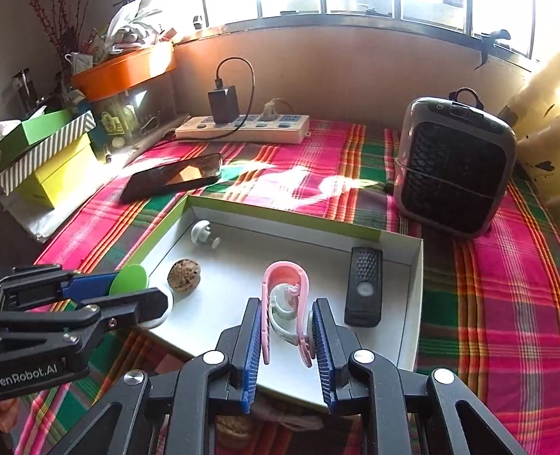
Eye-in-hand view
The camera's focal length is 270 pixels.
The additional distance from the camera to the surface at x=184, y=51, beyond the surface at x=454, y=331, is 13.9 inches.
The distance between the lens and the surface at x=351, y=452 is 4.8 inches.
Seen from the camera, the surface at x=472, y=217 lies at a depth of 8.2 inches.
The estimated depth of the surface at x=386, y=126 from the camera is 18.4 inches.
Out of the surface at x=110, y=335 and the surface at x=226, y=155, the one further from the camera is the surface at x=226, y=155.
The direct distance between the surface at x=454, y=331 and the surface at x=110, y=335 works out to 12.0 inches.
